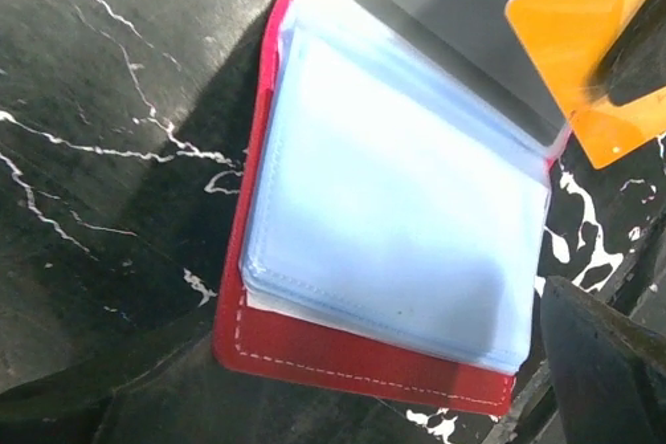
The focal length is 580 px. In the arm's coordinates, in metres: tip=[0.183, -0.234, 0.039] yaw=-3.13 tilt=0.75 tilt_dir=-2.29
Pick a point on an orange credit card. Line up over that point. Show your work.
Orange credit card: at (572, 8)
Spot straight below the gripper: (406, 286)
Offset right in the image ~ 0.017 m
Offset up in the image ~ 0.068 m
Image right, in the arm's axes = (cos(yaw), sin(yaw)) = (cos(-3.13), sin(-3.13)) = (-1.000, -0.012)
Image up, in the arm's axes = (-sin(yaw), cos(yaw)) = (0.012, -1.000)
Move = offset right * image right + offset up * image up = 0.017 * (-1.000, -0.012) + 0.068 * (0.012, -1.000) = (-0.016, -0.068) m
New position = tip + move = (0.183, -0.234) + (-0.016, -0.068) = (0.167, -0.302) m
Distance to move = sqrt((-0.016)**2 + (-0.068)**2) = 0.070 m
Lined up already (within 0.02 m)? 0.070 >= 0.02, so no
